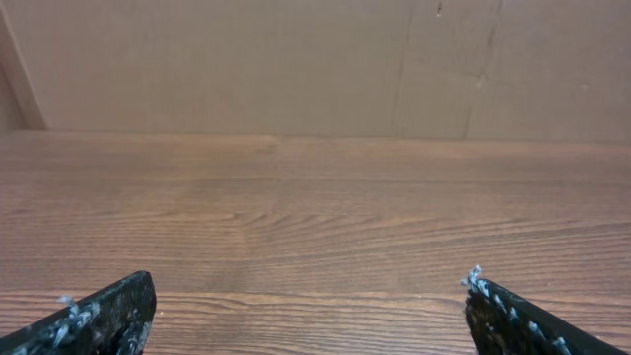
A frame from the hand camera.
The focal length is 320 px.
Determine the distance from the surface at (69, 36) to the surface at (346, 55).
roughly 47.2 centimetres
Report the depth value at the surface at (116, 317).
roughly 7.7 centimetres
Quick sanity check: the surface at (127, 219) more than 17 centimetres out from the camera?
yes
